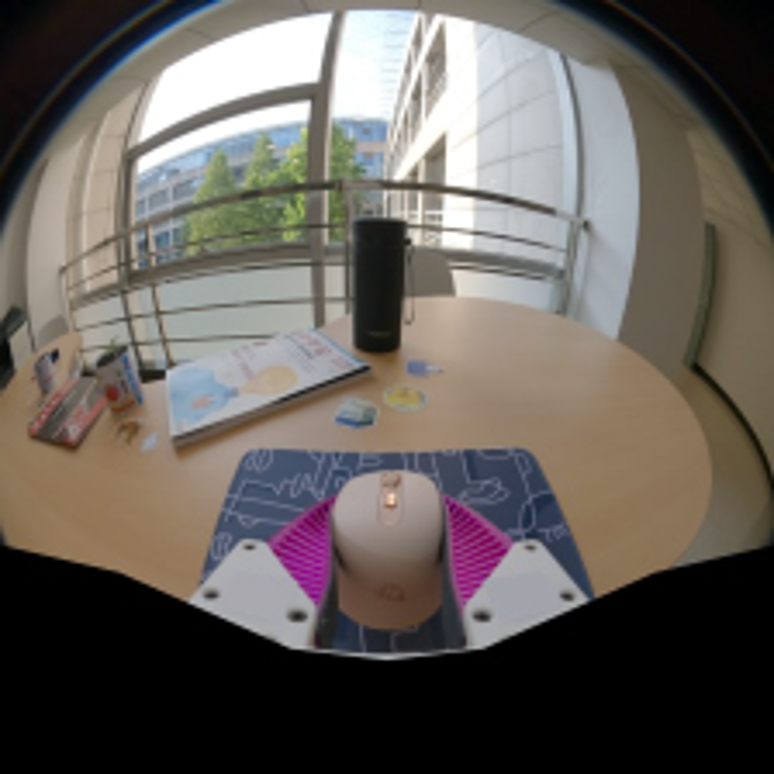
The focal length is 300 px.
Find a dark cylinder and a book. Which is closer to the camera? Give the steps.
Dark cylinder: pixel (378, 243), depth ≈ 40.3 cm
Book: pixel (212, 392), depth ≈ 36.1 cm
Depths: 36.1 < 40.3
Answer: book
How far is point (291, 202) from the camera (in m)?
1.35
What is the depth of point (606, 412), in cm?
36.5
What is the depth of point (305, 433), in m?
0.32
